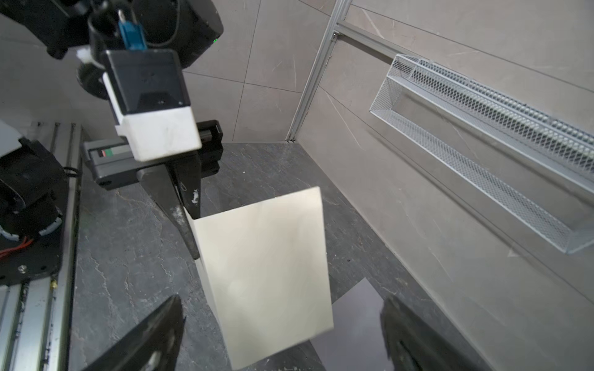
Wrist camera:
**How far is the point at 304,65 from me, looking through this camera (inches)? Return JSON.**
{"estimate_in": 31.3}

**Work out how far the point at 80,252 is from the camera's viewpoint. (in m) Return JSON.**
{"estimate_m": 0.359}

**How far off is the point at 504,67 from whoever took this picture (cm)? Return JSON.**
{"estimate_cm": 43.4}

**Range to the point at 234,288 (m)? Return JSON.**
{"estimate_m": 0.144}

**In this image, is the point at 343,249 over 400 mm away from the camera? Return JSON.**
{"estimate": true}

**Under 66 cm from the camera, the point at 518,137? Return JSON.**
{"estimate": true}

